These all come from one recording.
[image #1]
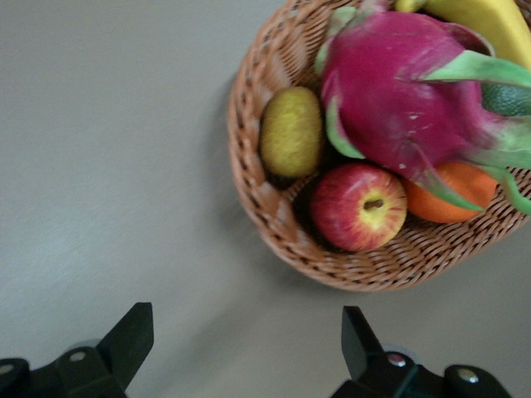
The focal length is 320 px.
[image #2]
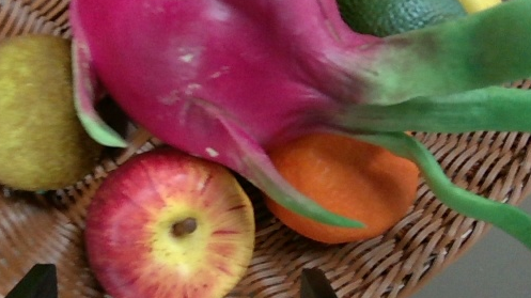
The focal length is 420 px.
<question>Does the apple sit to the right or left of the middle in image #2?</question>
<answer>Left</answer>
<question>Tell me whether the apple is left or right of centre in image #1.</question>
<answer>Right</answer>
